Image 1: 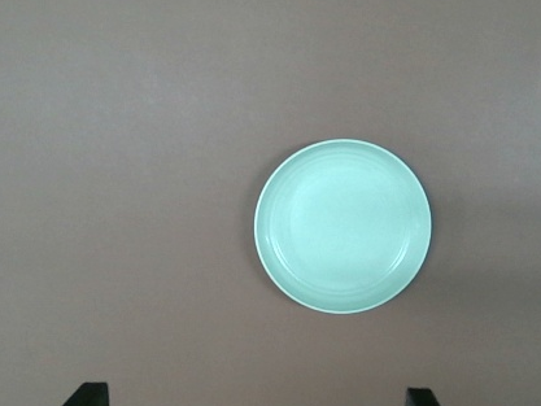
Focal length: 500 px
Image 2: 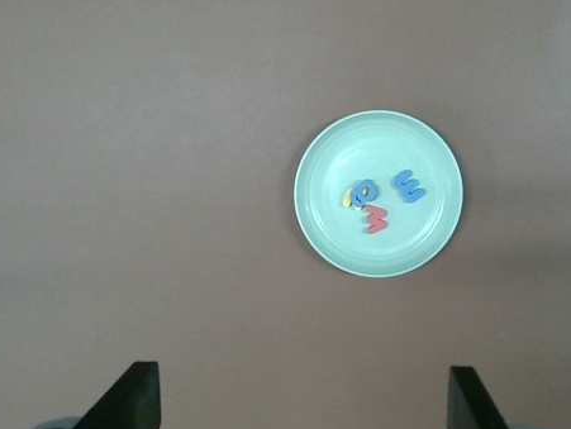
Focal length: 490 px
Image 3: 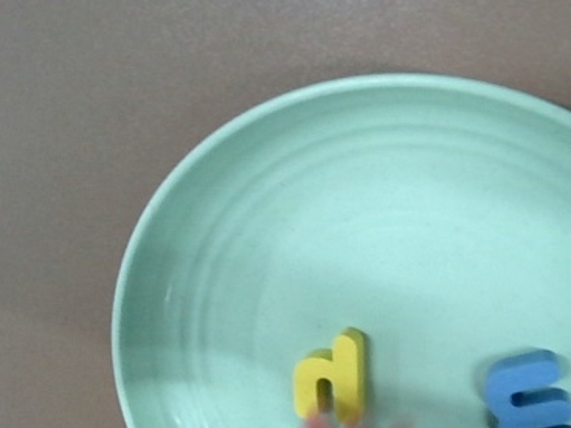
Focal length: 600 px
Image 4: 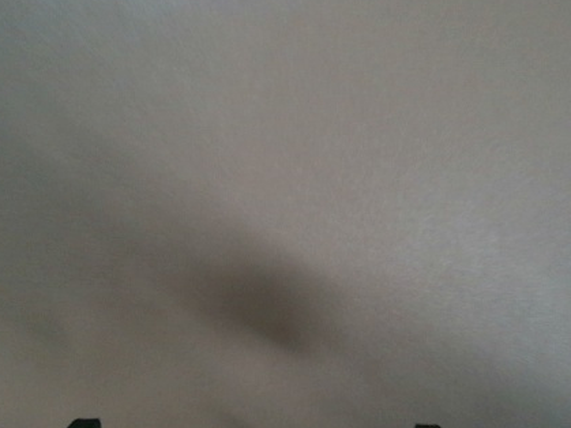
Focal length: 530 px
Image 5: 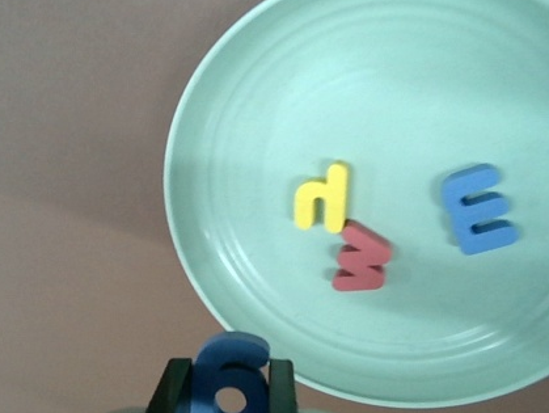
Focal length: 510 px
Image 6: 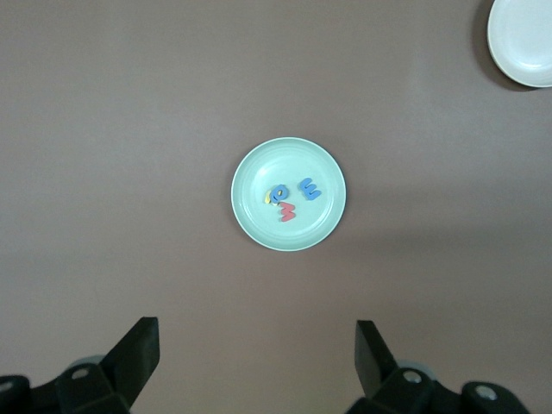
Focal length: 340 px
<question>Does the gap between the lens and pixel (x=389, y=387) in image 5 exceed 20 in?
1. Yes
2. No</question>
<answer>2. No</answer>
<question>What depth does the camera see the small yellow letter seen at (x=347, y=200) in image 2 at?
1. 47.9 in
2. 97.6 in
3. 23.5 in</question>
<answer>3. 23.5 in</answer>
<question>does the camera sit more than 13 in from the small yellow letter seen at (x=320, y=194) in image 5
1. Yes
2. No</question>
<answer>2. No</answer>
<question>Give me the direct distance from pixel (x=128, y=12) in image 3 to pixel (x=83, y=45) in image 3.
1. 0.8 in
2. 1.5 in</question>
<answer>1. 0.8 in</answer>
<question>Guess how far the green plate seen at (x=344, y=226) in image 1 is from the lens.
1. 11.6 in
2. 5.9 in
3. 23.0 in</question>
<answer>3. 23.0 in</answer>
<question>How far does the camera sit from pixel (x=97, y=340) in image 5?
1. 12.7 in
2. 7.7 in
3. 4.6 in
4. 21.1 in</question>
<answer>1. 12.7 in</answer>
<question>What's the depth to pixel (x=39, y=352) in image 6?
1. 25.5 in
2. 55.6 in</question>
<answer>1. 25.5 in</answer>
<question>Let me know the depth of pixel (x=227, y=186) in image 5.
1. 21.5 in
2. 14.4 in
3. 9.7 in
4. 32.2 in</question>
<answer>3. 9.7 in</answer>
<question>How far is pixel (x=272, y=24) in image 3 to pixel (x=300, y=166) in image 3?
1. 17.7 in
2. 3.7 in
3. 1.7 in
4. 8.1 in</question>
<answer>3. 1.7 in</answer>
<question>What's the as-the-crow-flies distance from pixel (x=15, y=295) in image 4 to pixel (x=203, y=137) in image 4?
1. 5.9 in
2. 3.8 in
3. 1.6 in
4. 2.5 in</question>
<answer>2. 3.8 in</answer>
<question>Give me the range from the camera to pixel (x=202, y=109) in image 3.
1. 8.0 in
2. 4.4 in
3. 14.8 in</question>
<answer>1. 8.0 in</answer>
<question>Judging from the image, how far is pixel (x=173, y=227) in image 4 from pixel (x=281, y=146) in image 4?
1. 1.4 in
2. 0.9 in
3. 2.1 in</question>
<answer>3. 2.1 in</answer>
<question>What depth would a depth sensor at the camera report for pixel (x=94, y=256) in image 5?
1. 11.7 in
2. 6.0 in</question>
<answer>1. 11.7 in</answer>
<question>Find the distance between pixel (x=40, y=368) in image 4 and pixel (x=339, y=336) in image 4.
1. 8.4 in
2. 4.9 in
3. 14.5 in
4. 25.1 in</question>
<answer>2. 4.9 in</answer>
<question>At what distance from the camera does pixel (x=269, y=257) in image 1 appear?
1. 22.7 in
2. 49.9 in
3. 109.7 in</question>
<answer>1. 22.7 in</answer>
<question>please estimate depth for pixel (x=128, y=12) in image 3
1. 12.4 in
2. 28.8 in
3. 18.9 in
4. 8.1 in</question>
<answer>4. 8.1 in</answer>
